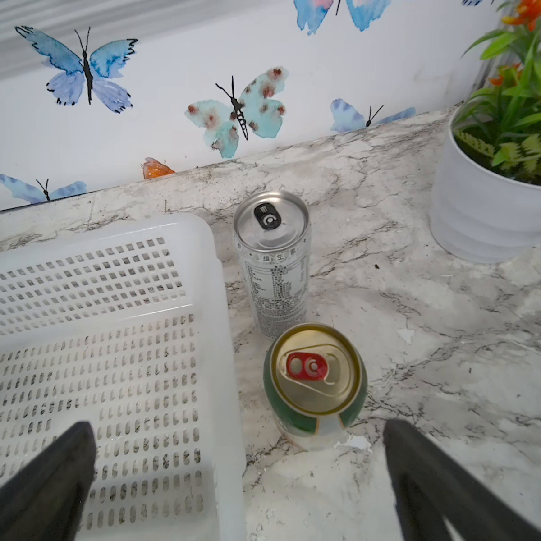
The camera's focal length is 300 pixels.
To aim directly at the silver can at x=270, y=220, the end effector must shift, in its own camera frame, up.
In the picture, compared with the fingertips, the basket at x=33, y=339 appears higher.
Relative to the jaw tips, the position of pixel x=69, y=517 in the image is lower.
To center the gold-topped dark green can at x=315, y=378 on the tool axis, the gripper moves 0.049m right and 0.048m down.
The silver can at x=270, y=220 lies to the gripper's right.
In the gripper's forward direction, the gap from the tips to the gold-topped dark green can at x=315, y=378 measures 0.073m.
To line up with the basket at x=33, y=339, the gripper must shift left.
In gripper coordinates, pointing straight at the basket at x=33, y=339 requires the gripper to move down.
